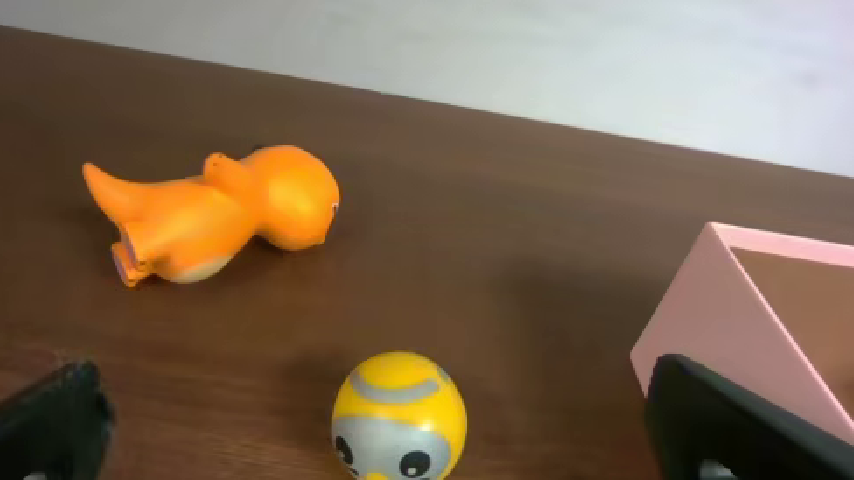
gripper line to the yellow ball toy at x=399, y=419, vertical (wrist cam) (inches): down by 4.3
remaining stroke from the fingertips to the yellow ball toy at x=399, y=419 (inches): 3.6
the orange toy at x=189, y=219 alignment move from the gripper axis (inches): left by 4.1 and down by 3.1
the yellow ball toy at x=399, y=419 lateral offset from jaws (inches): right by 0.3
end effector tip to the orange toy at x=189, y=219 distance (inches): 9.3
